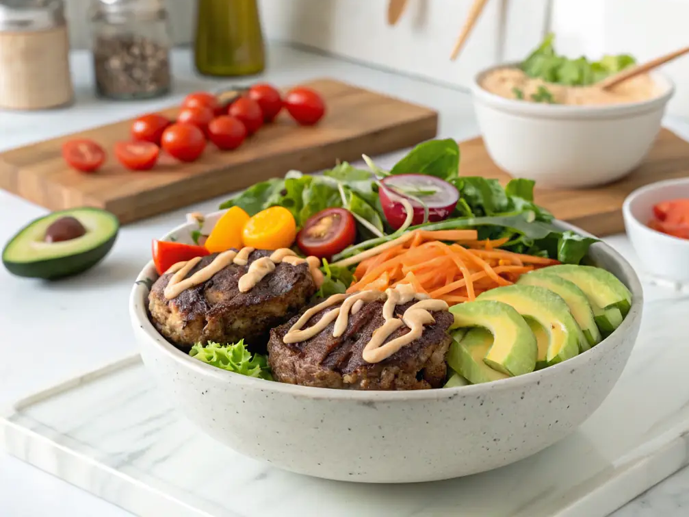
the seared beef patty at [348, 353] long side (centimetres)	7.6
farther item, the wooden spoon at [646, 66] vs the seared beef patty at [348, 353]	wooden spoon
